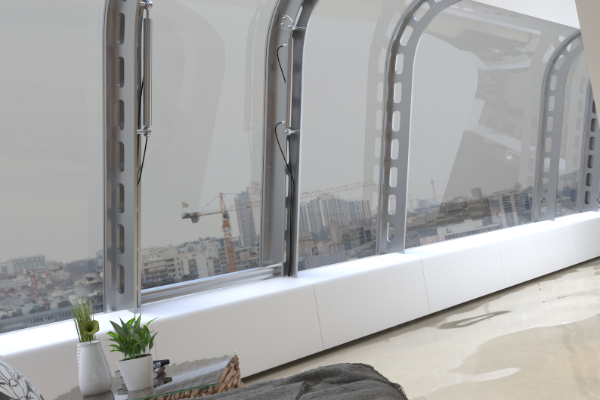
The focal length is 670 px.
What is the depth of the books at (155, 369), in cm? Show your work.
Endpoints: (114, 371), (168, 365)
Actual size ≈ 29.1 cm
Size in the image = √((168 - 114)² + (371 - 365)²) = 54 px
Distance from the camera = focal length · actual size / size in the image = 670 · 29.1 / 54 = 361.1 cm
